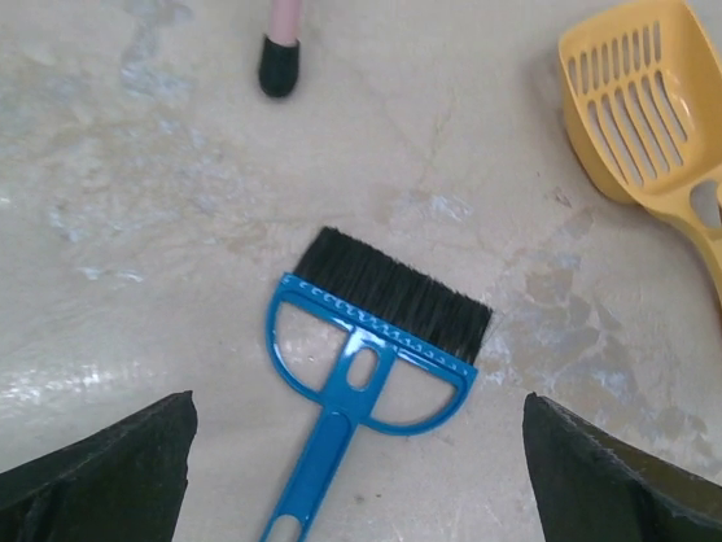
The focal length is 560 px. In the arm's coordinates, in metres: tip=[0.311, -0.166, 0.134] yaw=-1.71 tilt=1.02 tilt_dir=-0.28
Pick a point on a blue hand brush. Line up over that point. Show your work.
Blue hand brush: pixel (367, 370)
Going straight down, the gripper lands at: (311, 407)
Error right in the picture ≈ 0.027 m
Error up in the picture ≈ 0.018 m
Picture right, in the arm's axes = (cos(yaw), sin(yaw)) = (cos(-1.71), sin(-1.71)) = (-0.139, -0.990)
Picture up, in the arm's axes = (-sin(yaw), cos(yaw)) = (0.990, -0.139)
Move = error right × picture right + error up × picture up = 0.027 × (-0.139, -0.990) + 0.018 × (0.990, -0.139) = (0.014, -0.029) m
Goal = tip + move = (0.311, -0.166) + (0.014, -0.029) = (0.325, -0.195) m
Distance to move = √(0.014² + (-0.029)²) = 0.032 m
Lined up to begin with (within 0.02 m)? 0.032 ≥ 0.02, so no
